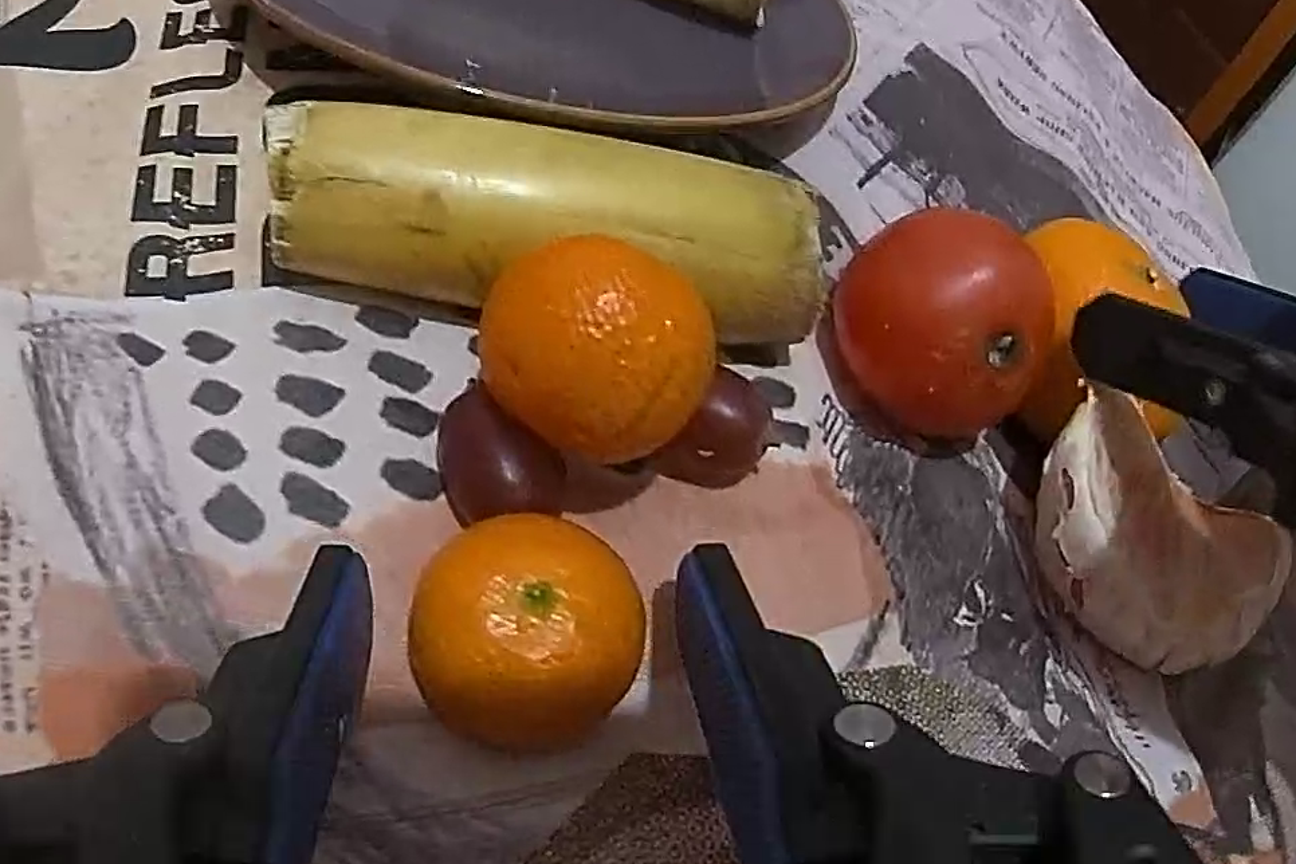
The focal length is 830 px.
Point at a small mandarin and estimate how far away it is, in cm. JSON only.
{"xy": [527, 627], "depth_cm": 10.4}
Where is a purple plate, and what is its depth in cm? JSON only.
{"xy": [393, 3], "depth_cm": 20.1}
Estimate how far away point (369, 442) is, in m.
0.14
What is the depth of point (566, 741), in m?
0.11
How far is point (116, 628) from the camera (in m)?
0.11
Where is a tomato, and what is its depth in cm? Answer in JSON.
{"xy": [930, 318], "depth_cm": 14.4}
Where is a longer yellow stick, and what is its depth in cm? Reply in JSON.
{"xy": [527, 218], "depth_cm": 14.2}
